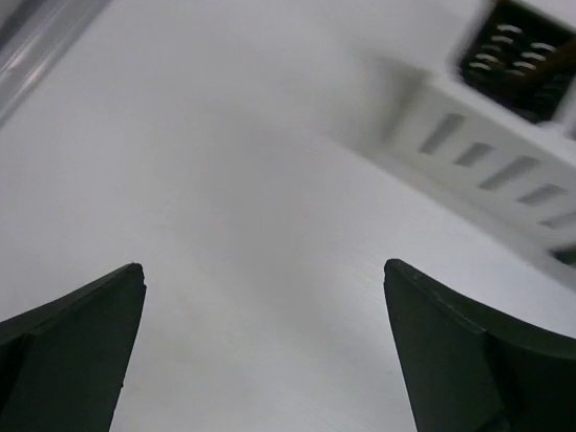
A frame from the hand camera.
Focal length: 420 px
Question: 1000 millimetres: is the spot at (332, 7) farther than that from the camera?
Answer: no

Question: Find which of the spot at (271, 408) and the spot at (417, 359) lies farther from the camera.
Answer: spot at (271, 408)

Question: In this image, is the spot at (571, 179) over 390 millimetres away from the camera?
Answer: no

Question: How far does the camera sit from the spot at (233, 184), in millimetres?
Answer: 415

Question: When you look at this picture and think about how far things are from the camera, which would you say is nearer, the spot at (293, 382) or the spot at (244, 94)?
Answer: spot at (293, 382)

Question: distance from the spot at (244, 94) to the spot at (293, 382), in millimetres?
Answer: 291

